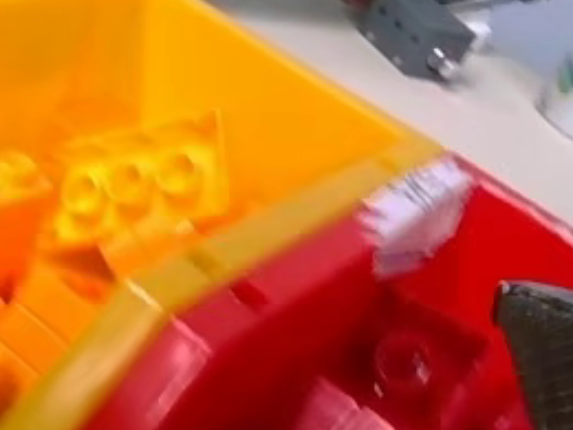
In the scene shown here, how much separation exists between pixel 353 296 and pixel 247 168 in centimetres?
7.9

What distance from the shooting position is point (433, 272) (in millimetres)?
252

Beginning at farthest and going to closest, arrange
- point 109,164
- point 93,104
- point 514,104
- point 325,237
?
1. point 514,104
2. point 93,104
3. point 109,164
4. point 325,237

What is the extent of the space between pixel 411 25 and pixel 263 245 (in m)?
0.406

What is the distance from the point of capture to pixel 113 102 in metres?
0.276

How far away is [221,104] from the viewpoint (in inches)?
10.63

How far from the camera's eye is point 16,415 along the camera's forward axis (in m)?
0.134

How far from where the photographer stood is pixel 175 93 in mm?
276

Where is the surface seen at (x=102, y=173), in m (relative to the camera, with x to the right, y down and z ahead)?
(-0.048, -0.011, 0.223)

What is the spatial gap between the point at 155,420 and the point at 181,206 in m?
0.108

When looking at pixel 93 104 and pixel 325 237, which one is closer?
pixel 325 237

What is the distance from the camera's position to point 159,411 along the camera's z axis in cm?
13.6

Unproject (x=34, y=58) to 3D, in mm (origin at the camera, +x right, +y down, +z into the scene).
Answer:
(-72, -45, 245)

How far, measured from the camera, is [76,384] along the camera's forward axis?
136 millimetres

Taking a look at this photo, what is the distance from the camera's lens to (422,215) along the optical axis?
0.221 meters

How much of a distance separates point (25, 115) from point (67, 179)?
0.138 ft

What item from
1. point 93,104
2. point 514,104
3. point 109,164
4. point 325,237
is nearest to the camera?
point 325,237

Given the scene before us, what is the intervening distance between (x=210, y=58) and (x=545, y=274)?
0.112 meters

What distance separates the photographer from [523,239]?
0.245m

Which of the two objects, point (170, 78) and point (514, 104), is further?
point (514, 104)

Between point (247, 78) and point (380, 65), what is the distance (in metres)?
0.300

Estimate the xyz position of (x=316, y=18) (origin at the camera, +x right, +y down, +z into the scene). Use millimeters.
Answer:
(17, -125, 580)
